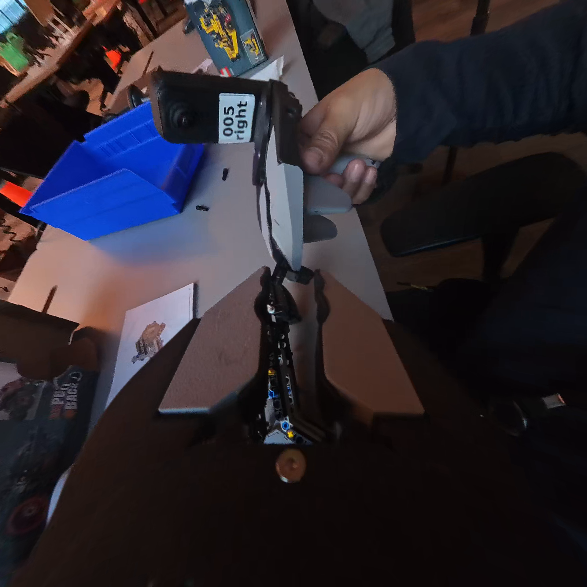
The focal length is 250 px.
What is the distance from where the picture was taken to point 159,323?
33.6 cm

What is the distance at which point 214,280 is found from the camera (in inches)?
13.19

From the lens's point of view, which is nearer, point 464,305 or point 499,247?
point 464,305

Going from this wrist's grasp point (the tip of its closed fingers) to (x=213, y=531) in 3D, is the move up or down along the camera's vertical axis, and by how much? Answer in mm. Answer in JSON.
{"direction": "down", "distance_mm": 55}

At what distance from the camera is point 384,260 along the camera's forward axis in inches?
43.07

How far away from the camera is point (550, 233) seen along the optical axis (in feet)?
0.65

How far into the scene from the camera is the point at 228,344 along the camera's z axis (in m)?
0.08

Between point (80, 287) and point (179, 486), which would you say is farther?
point (80, 287)

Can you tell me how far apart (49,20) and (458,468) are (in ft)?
12.60

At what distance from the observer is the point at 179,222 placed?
0.43 m

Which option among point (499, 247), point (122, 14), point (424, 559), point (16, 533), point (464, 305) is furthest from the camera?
point (122, 14)

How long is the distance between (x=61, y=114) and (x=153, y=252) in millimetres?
1000

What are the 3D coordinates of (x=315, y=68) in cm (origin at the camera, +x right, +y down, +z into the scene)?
(6.5, -67.3, 73.8)

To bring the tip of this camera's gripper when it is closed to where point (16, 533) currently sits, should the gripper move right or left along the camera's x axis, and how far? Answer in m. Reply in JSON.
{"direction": "left", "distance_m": 0.250}

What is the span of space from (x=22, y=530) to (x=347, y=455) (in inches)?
14.35

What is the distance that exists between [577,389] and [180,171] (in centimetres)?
52.4

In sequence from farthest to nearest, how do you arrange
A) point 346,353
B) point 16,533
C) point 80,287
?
point 80,287, point 16,533, point 346,353

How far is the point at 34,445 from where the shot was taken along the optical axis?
0.834ft

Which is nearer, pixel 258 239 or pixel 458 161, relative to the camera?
pixel 258 239

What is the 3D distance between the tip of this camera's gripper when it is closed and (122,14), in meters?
5.37

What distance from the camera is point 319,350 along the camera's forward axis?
3.20 inches

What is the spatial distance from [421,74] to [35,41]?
3962mm

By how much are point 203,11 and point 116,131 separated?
1.019ft

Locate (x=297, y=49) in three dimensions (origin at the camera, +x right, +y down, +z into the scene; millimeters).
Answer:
(9, -549, 555)

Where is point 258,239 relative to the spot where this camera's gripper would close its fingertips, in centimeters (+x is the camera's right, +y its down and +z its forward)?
(-4.8, -5.9, 18.6)

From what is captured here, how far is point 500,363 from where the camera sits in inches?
8.15

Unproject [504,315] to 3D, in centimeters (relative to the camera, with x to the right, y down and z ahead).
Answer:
(18.0, 1.9, 21.0)
